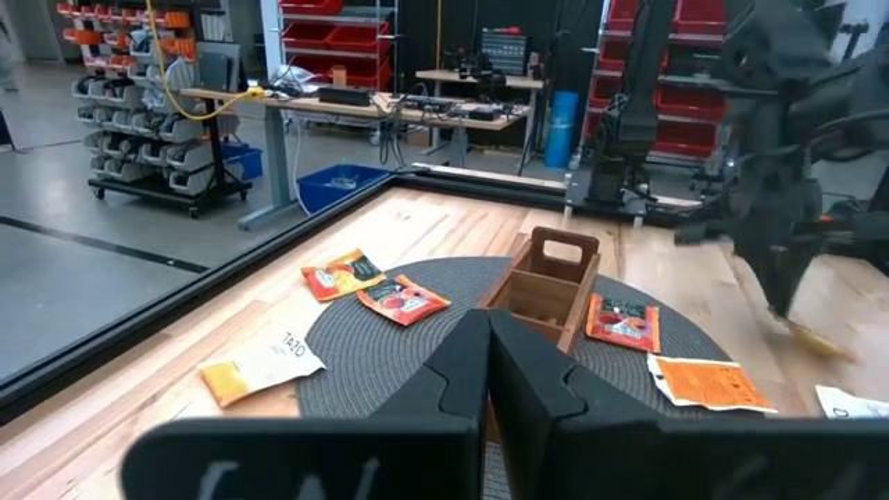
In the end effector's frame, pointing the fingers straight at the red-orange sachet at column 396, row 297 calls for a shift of 6.3 centimeters to the left and 13.9 centimeters down.
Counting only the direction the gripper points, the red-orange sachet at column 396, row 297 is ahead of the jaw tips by 31.1 centimeters.
